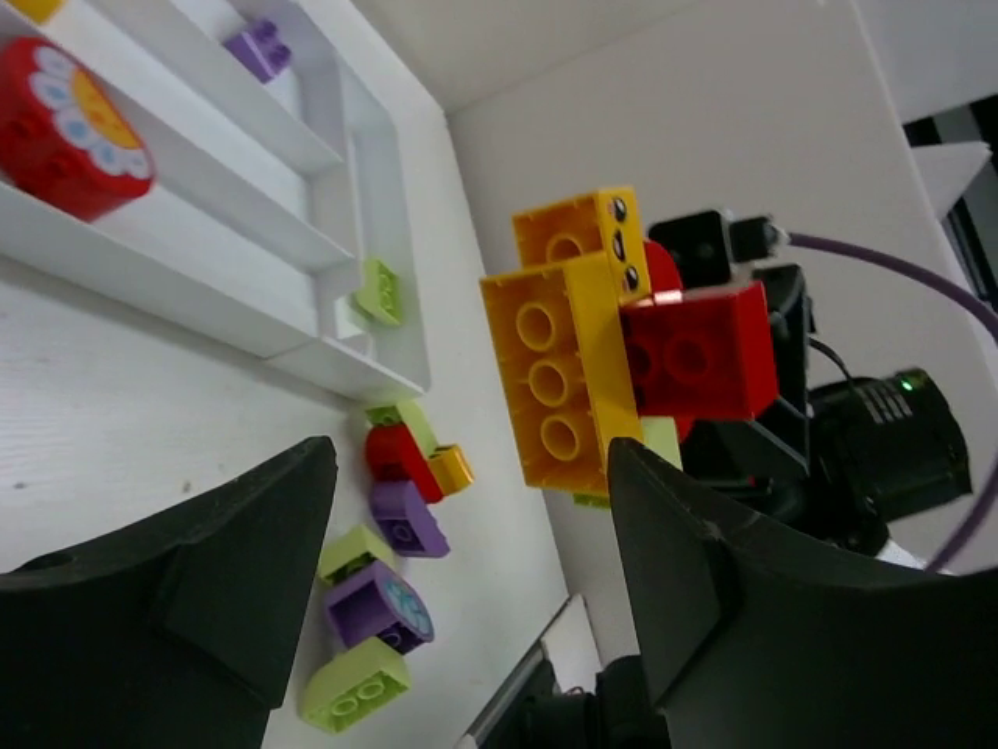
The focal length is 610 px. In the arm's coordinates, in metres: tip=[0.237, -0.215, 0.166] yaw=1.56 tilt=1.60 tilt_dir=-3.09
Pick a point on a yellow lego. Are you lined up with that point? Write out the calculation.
Yellow lego: pixel (598, 222)
Going straight down, the gripper lands at: (28, 581)
Error right in the image ~ -0.012 m (measured parallel to the ground, though from here the point appears right of the landing spot)
Error up in the image ~ 0.056 m
Image right, in the arm's axes = (cos(yaw), sin(yaw)) = (cos(1.56), sin(1.56)) = (0.011, 1.000)
Image up, in the arm's axes = (-sin(yaw), cos(yaw)) = (-1.000, 0.011)
Move = error right * image right + error up * image up = -0.012 * (0.011, 1.000) + 0.056 * (-1.000, 0.011) = (-0.056, -0.011) m
Target = tip + move = (0.237, -0.215) + (-0.056, -0.011) = (0.181, -0.226) m
Length of the move = sqrt((-0.056)**2 + (-0.011)**2) = 0.057 m
Lined up (within 0.02 m)? 0.057 >= 0.02, so no
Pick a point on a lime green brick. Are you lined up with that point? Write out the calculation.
Lime green brick: pixel (365, 678)
Going straight down, the gripper lands at: (28, 581)
Error right in the image ~ 0.152 m
Error up in the image ~ 0.009 m (measured parallel to the ground, though from here the point appears below the landing spot)
Image right, in the arm's axes = (cos(yaw), sin(yaw)) = (cos(1.56), sin(1.56)) = (0.011, 1.000)
Image up, in the arm's axes = (-sin(yaw), cos(yaw)) = (-1.000, 0.011)
Move = error right * image right + error up * image up = 0.152 * (0.011, 1.000) + 0.009 * (-1.000, 0.011) = (-0.007, 0.152) m
Target = tip + move = (0.237, -0.215) + (-0.007, 0.152) = (0.230, -0.063) m
Length of the move = sqrt((-0.007)**2 + 0.152**2) = 0.152 m
Lined up (within 0.02 m)? 0.152 >= 0.02, so no
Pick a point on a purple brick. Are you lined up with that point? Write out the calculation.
Purple brick: pixel (371, 604)
Going straight down, the gripper lands at: (28, 581)
Error right in the image ~ 0.145 m
Error up in the image ~ 0.043 m (measured parallel to the ground, though from here the point appears below the landing spot)
Image right, in the arm's axes = (cos(yaw), sin(yaw)) = (cos(1.56), sin(1.56)) = (0.011, 1.000)
Image up, in the arm's axes = (-sin(yaw), cos(yaw)) = (-1.000, 0.011)
Move = error right * image right + error up * image up = 0.145 * (0.011, 1.000) + 0.043 * (-1.000, 0.011) = (-0.041, 0.145) m
Target = tip + move = (0.237, -0.215) + (-0.041, 0.145) = (0.196, -0.070) m
Length of the move = sqrt((-0.041)**2 + 0.145**2) = 0.151 m
Lined up (within 0.02 m)? 0.151 >= 0.02, so no
